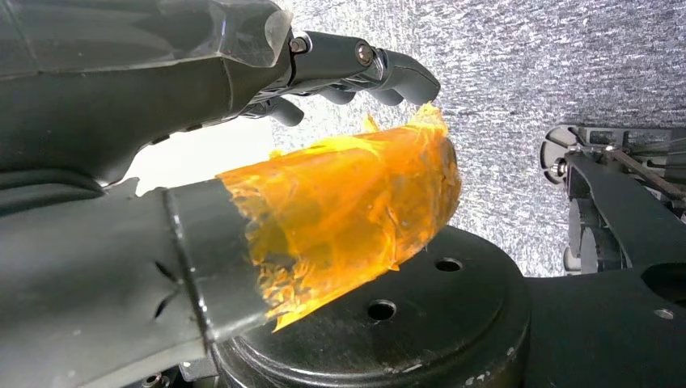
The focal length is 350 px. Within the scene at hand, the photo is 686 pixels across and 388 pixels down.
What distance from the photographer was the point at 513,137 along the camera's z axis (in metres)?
0.555

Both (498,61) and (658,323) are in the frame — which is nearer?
(658,323)

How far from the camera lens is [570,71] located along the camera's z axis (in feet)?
1.533

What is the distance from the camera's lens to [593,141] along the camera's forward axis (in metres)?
0.452

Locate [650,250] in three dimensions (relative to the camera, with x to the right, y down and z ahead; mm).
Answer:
(181, 32, 204)

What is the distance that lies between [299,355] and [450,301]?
0.048 m

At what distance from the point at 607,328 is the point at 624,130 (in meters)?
0.393

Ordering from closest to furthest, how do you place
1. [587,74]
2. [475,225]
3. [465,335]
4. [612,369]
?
1. [465,335]
2. [612,369]
3. [587,74]
4. [475,225]

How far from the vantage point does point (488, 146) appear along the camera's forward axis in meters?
0.595

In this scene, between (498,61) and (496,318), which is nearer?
(496,318)

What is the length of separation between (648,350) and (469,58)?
0.535 metres

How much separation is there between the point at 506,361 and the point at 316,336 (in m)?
0.052

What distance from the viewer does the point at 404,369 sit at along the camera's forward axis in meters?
0.089

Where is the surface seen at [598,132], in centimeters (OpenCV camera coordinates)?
(32.7, -8.3, 44.7)

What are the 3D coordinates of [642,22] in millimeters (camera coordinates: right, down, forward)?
(342, -201, 398)

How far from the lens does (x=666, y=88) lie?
1.305 ft

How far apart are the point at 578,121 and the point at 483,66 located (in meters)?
0.167

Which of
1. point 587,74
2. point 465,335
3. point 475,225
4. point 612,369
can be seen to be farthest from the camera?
point 475,225

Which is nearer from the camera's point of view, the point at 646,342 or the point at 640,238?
the point at 646,342

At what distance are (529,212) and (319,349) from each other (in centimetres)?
56.6

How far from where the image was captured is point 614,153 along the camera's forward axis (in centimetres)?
39.6

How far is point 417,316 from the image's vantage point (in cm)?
10.2

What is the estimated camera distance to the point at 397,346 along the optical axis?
94 mm
